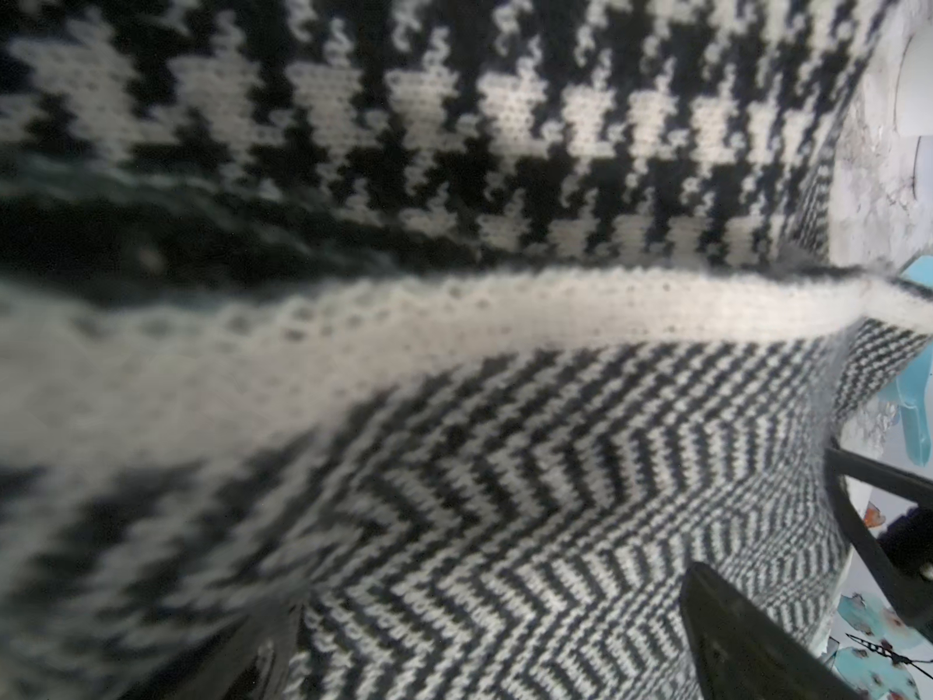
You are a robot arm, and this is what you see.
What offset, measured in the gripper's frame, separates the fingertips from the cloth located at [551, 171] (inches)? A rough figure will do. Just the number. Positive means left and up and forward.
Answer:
[-1, 3, 1]
